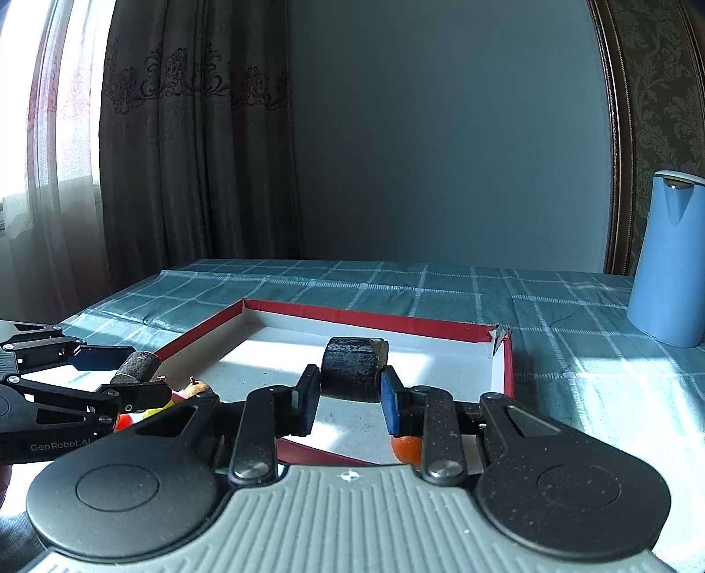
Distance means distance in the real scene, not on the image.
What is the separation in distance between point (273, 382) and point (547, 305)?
389mm

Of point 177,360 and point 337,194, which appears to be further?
point 337,194

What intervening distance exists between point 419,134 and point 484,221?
0.381 m

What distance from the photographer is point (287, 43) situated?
3.766ft

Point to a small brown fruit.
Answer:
(196, 388)

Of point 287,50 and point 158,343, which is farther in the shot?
point 287,50

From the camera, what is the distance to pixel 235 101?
1088 mm

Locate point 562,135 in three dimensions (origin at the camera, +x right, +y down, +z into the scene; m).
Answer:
(0.664, -0.490, 0.783)

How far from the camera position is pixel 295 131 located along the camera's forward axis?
4.233 feet

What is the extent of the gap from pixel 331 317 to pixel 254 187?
1.027 meters

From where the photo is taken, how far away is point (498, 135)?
2.962 feet

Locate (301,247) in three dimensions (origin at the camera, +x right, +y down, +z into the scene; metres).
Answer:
(-0.213, -0.208, 1.464)

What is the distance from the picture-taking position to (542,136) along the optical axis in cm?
82.3

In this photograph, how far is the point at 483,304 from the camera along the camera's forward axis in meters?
0.444

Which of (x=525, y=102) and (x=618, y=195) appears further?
(x=525, y=102)

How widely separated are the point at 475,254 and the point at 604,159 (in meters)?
0.572

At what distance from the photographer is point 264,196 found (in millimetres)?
1260

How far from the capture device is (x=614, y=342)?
0.310 meters
